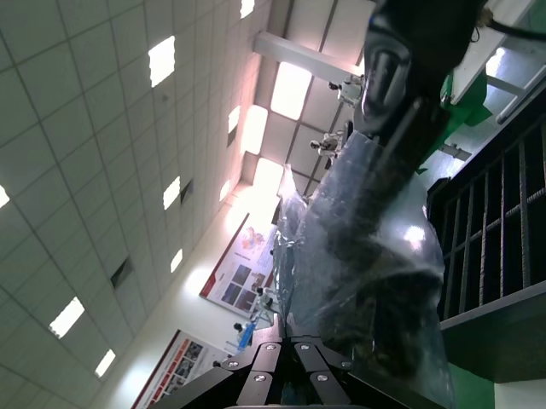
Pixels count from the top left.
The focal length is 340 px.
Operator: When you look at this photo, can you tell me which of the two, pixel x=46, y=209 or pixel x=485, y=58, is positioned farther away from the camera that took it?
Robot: Pixel x=46, y=209.
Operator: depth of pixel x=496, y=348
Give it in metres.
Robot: 0.44m.
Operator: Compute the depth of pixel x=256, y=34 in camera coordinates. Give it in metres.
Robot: 7.10m.
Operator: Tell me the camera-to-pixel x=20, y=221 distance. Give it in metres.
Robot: 3.41m.
